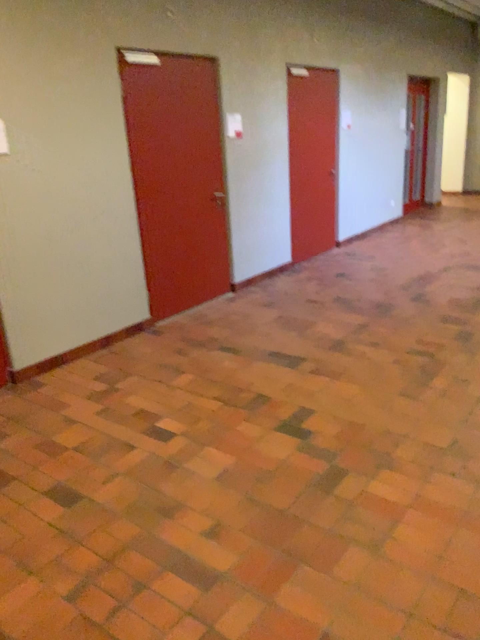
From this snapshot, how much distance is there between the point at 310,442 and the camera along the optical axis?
275cm

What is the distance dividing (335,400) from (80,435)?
1.48 m

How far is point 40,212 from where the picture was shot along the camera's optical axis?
360cm

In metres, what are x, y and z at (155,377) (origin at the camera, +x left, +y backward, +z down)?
(0.57, -3.64, 0.44)

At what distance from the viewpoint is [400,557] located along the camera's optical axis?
1.97 meters

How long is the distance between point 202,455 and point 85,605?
98 cm

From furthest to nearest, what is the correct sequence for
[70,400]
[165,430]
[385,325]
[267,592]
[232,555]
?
1. [385,325]
2. [70,400]
3. [165,430]
4. [232,555]
5. [267,592]

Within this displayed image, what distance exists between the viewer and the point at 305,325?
4352 mm

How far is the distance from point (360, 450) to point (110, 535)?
4.09 feet

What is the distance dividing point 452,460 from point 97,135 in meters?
3.17

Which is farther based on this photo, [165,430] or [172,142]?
[172,142]

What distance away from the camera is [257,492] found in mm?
2395

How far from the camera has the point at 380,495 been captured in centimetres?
231

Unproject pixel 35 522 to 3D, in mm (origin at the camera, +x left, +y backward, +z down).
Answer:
(877, -2287, 901)

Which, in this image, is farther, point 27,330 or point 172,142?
point 172,142

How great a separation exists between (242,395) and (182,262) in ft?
6.19

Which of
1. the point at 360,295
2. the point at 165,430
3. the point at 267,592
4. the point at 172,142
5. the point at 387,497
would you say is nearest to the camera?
the point at 267,592

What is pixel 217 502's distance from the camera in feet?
7.70

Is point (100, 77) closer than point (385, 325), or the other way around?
point (100, 77)

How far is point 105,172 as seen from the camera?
4.00 meters

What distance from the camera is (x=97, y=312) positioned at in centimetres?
414

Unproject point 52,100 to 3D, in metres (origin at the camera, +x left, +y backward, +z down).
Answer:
(1.24, -3.55, -1.42)

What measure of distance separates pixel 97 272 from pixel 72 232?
38 cm
